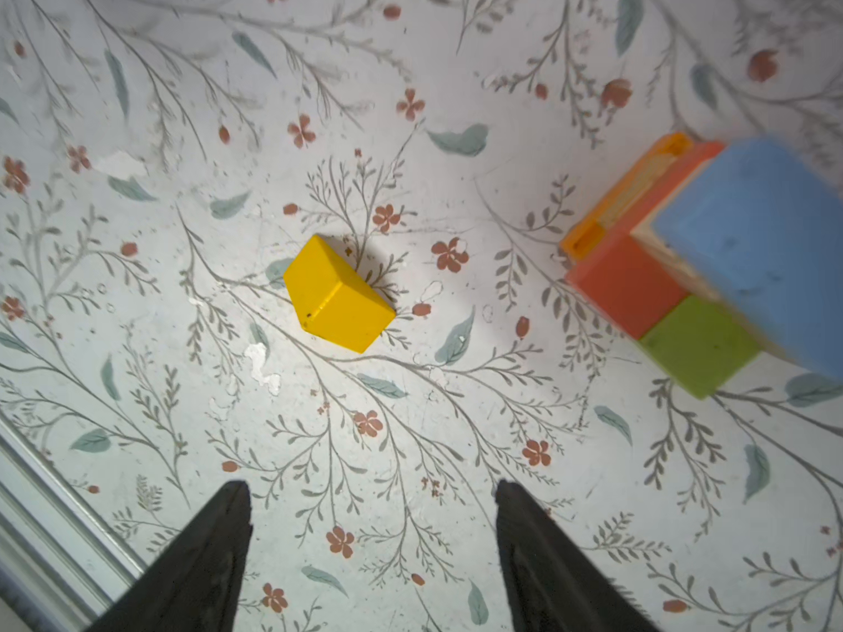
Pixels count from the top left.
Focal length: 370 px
The end effector reaches the blue block seen at (760, 223) with its fingertips after moving 100 mm to the right, 60 mm up and 30 mm forward.
The end effector reaches the green block seen at (696, 343) with its fingertips after moving 114 mm to the right, 15 mm up and 45 mm forward.
The end effector reaches the orange block seen at (585, 232) with its fingertips after moving 92 mm to the right, 38 mm up and 89 mm forward.
